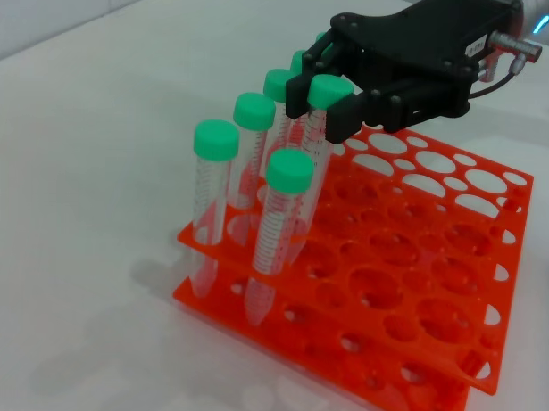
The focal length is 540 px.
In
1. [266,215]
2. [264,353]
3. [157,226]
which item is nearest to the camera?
[266,215]

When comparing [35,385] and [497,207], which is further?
[497,207]

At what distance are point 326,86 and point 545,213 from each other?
28.1 centimetres

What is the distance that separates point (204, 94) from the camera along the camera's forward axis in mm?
501

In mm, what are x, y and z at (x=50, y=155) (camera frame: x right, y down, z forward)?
(-161, -36, 393)

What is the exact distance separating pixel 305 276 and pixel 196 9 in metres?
0.475

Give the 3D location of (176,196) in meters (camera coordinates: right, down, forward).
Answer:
(-0.069, -0.006, 0.384)

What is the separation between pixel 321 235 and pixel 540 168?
303 mm

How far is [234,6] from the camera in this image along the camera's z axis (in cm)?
68.2

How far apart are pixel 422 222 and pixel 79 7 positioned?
423 millimetres

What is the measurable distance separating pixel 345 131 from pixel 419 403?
0.484 feet

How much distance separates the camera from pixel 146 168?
1.317 feet

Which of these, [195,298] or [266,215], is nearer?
[266,215]

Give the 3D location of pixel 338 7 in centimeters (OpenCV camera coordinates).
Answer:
(8.7, -27.1, 74.8)

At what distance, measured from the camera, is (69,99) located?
0.453 metres

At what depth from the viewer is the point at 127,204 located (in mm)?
369

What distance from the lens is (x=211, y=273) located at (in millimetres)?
298

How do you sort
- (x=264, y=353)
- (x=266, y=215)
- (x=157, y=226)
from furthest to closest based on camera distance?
(x=157, y=226) → (x=264, y=353) → (x=266, y=215)

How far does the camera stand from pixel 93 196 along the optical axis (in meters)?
0.369

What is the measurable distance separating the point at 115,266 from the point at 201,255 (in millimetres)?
68

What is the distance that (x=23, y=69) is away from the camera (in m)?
0.478

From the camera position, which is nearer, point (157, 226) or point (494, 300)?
point (494, 300)

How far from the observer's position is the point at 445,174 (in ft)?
1.240
